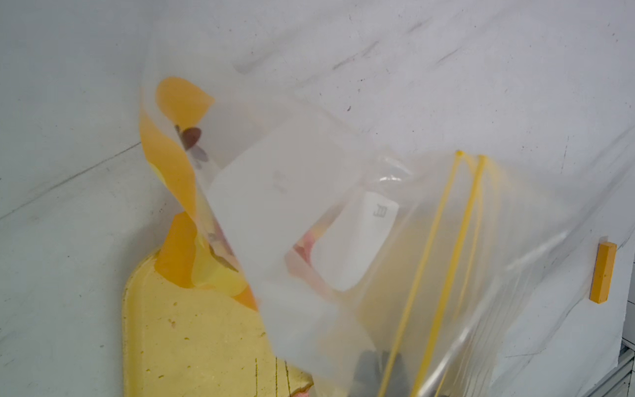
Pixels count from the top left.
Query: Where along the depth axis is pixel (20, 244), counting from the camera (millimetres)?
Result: Around 205 mm.
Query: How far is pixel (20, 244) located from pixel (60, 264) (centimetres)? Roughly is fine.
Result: Around 2 cm.
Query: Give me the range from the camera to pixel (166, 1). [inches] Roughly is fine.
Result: Around 8 in.
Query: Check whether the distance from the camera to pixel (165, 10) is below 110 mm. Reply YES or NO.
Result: NO.
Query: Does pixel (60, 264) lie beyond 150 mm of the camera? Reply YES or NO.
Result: YES.
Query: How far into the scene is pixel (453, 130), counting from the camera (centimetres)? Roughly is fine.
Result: Around 30 cm.
